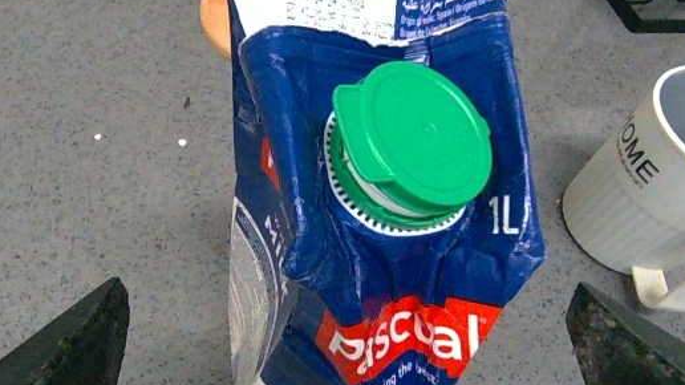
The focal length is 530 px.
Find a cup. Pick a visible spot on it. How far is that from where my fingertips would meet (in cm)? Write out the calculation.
Where the fingertips would meet: pixel (349, 300), depth: about 10.2 cm
Cup: pixel (643, 206), depth: about 26.9 cm
Ahead = object depth - fingertip depth = 26.9 - 10.2 = 16.7 cm
Right of the fingertips: about 16.8 cm
Down from the fingertips: about -1.7 cm
Distance = sqrt(ahead^2 + right^2 + down^2) = sqrt(16.7^2 + 16.8^2 + (-1.7)^2) = 23.7 cm
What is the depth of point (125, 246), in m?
0.293
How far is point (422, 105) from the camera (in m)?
0.099
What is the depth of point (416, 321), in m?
0.119
